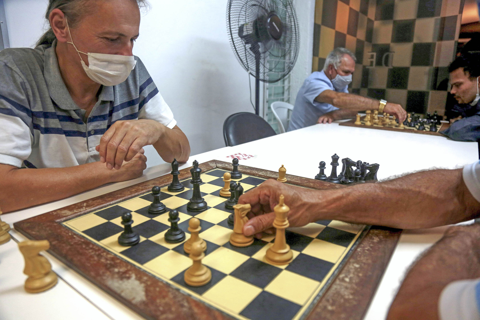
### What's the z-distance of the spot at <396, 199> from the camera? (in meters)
0.580 meters

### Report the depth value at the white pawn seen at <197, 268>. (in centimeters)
45.9 centimeters

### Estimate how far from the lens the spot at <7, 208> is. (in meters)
0.645 meters

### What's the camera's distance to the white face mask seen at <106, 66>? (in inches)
31.7 inches

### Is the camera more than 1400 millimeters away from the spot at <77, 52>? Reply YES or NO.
NO

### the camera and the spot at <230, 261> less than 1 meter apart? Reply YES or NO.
YES

